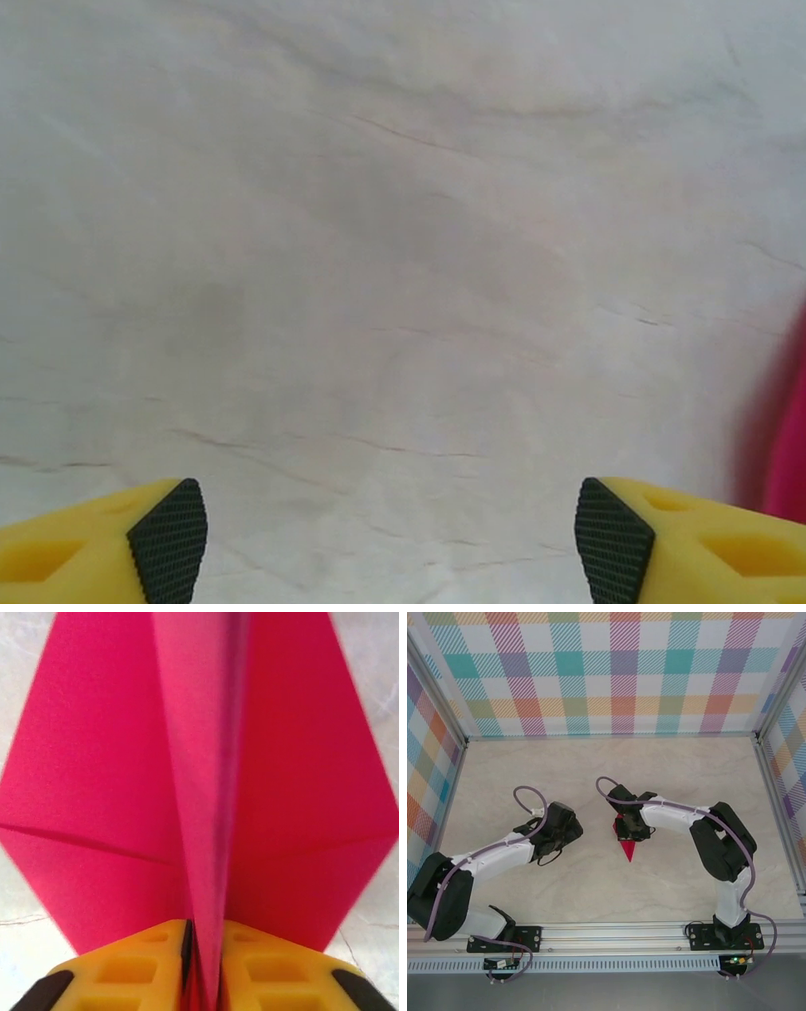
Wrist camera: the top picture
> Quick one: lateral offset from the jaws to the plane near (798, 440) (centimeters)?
Around 16.0 centimeters right.
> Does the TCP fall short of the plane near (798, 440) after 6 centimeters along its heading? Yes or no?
yes
